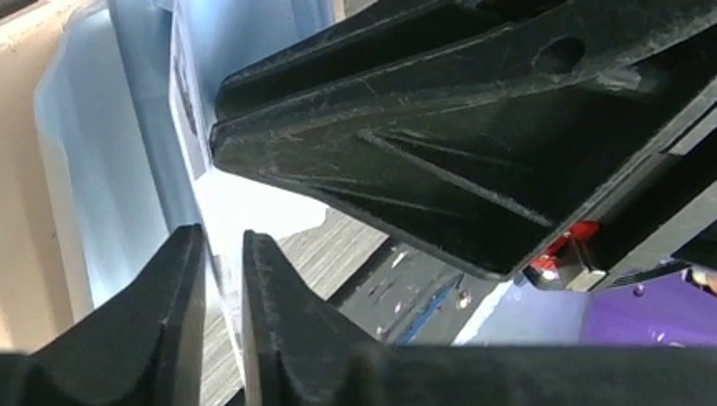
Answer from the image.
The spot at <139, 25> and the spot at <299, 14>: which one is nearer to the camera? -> spot at <139, 25>
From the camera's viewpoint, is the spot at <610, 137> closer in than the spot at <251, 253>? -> nope
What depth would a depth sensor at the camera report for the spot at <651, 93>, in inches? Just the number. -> 5.9
